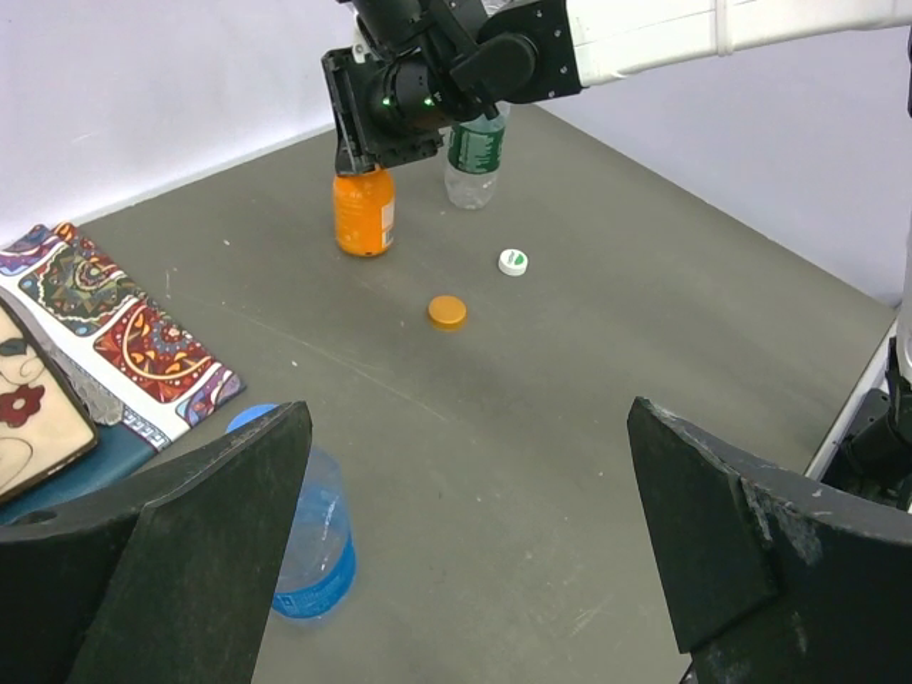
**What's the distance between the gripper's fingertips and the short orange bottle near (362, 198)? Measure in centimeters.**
44.4 centimeters.

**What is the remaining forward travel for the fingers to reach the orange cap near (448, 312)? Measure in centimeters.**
31.0 centimeters.

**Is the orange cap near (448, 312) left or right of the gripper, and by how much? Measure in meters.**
Left by 0.020 meters.

